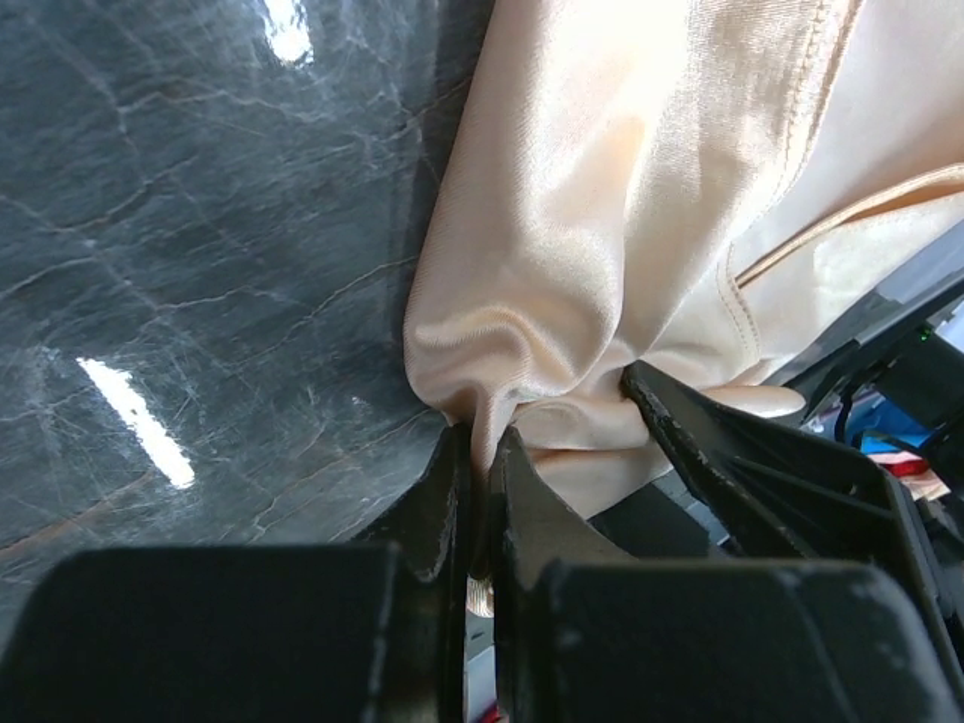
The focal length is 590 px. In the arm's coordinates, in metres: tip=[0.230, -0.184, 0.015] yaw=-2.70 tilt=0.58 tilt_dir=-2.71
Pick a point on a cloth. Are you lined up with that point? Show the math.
Cloth: pixel (681, 181)
Spot straight below the gripper: (463, 410)
Gap right in the image: about 0.058 m
Gap up in the image: about 0.050 m
Image right, in the arm's axes = (cos(yaw), sin(yaw)) = (cos(-2.70), sin(-2.70)) = (-0.904, -0.427)
Image up, in the arm's axes = (-sin(yaw), cos(yaw)) = (0.427, -0.904)
Move = gap right * image right + gap up * image up = 0.058 * (-0.904, -0.427) + 0.050 * (0.427, -0.904) = (-0.031, -0.070) m
Goal = tip + move = (0.230, -0.184) + (-0.031, -0.070) = (0.199, -0.254) m
Length of the move = sqrt((-0.031)^2 + (-0.070)^2) = 0.077 m
Lined up (within 0.02 m)? 0.077 >= 0.02, so no
